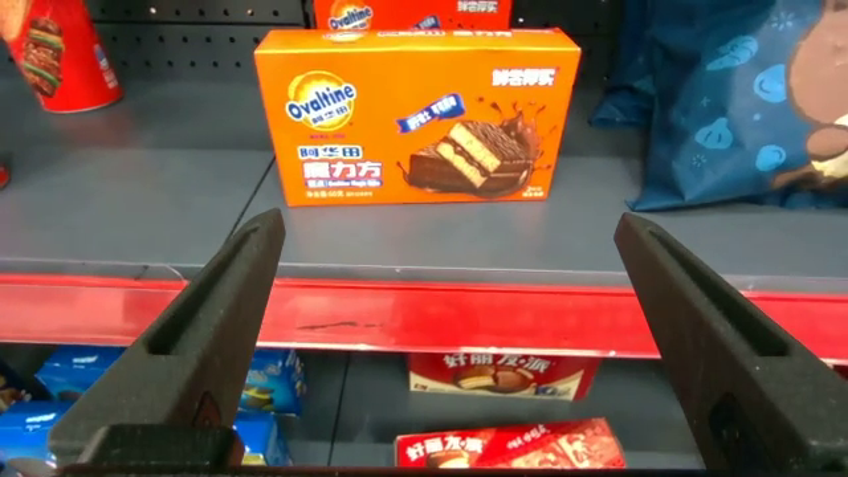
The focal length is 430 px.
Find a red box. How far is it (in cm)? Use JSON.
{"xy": [575, 444], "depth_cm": 50.0}
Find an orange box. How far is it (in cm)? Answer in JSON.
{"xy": [416, 113], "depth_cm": 26.3}
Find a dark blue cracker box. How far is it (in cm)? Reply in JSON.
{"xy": [31, 418], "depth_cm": 47.7}
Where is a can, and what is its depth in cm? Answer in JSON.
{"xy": [48, 33], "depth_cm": 36.7}
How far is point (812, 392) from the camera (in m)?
0.07
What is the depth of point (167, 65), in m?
0.47
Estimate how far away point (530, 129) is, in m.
0.28
